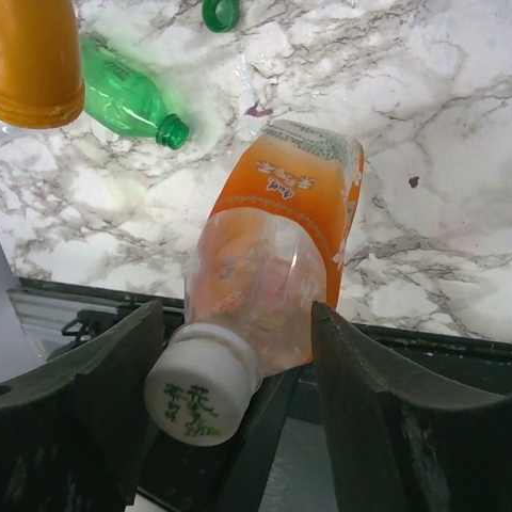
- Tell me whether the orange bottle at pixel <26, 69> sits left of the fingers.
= yes
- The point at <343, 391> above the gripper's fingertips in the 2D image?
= no
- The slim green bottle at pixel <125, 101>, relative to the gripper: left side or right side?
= left
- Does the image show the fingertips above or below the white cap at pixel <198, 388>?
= above
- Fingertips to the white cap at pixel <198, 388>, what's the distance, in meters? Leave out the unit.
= 0.041
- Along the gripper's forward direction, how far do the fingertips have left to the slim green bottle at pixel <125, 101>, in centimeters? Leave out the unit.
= 27.0
